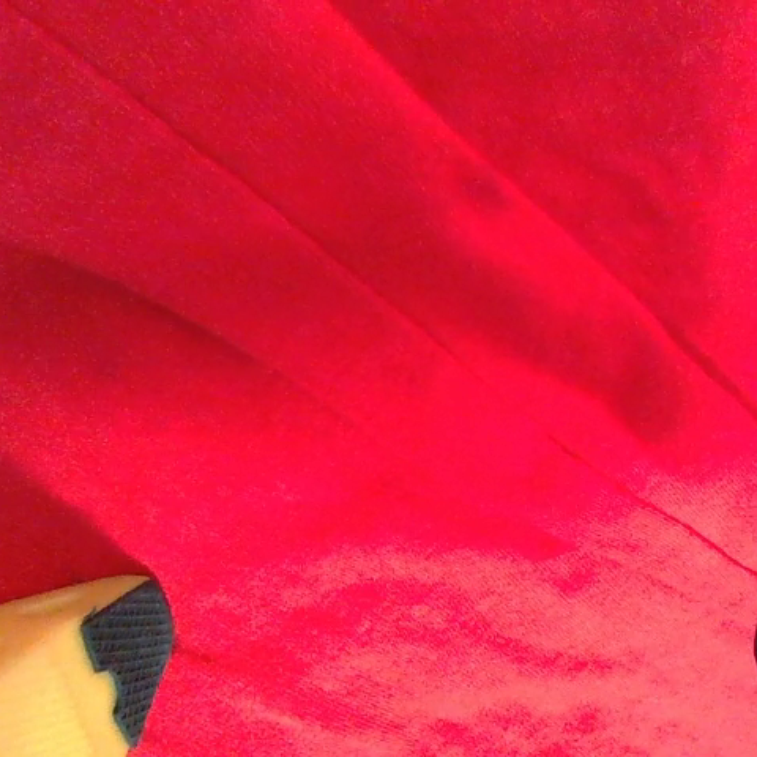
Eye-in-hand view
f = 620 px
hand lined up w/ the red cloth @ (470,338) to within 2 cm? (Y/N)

N

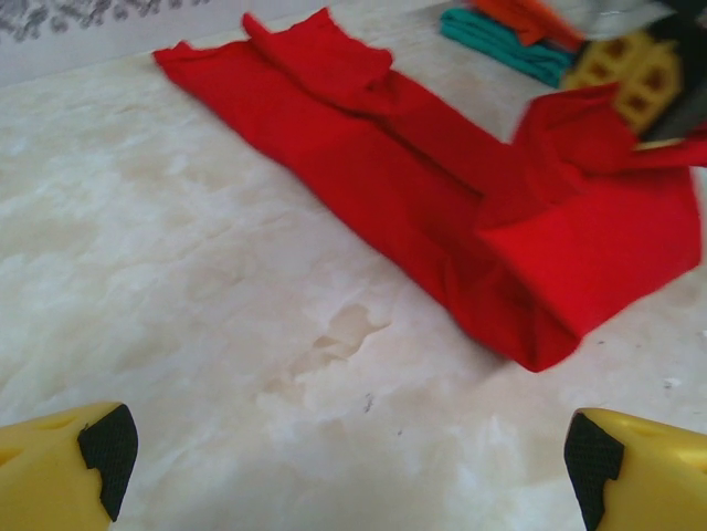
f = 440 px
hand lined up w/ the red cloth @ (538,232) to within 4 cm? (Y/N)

N

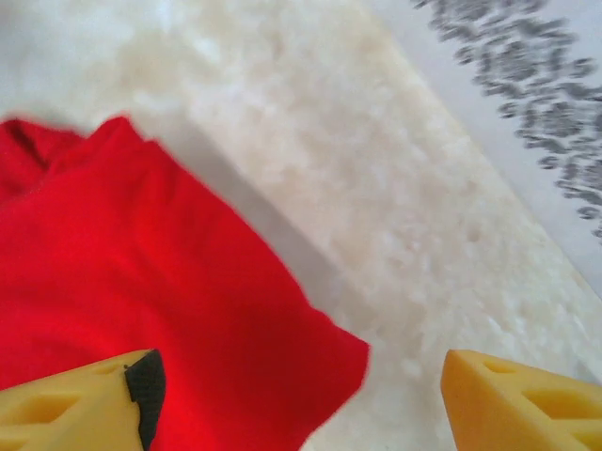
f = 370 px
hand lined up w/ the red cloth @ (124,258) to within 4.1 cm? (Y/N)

N

